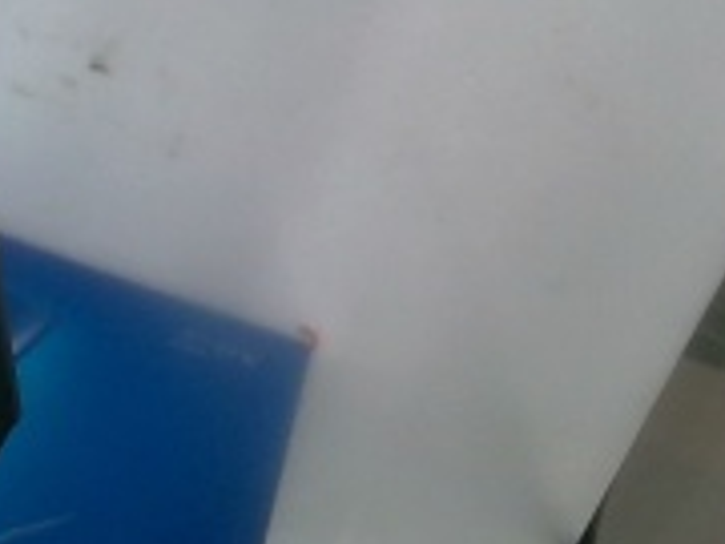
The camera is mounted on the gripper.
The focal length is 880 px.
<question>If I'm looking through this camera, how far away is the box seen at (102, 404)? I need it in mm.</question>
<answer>roughly 279 millimetres</answer>
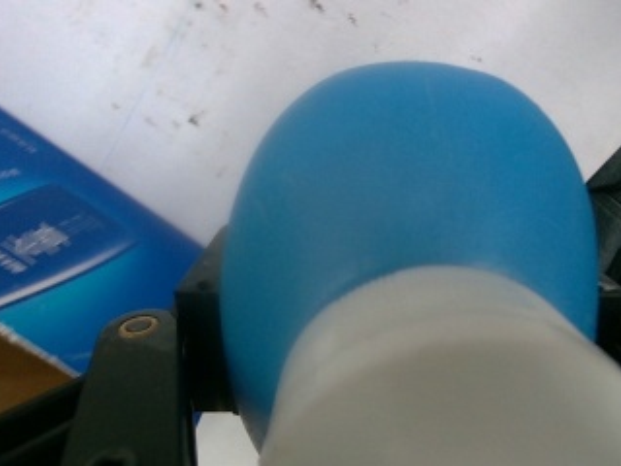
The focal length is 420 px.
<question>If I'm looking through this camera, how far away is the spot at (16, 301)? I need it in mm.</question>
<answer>roughly 201 millimetres</answer>
